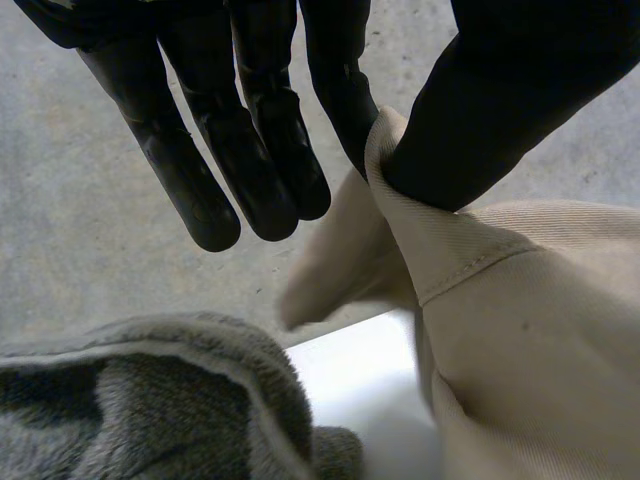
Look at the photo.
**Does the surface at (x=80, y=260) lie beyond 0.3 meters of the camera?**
yes

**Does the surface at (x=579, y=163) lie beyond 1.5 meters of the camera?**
no

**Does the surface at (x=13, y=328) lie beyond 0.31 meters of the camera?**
yes

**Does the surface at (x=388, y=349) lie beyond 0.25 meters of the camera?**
yes

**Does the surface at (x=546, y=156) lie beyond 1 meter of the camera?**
no

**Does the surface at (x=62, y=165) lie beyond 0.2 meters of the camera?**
yes

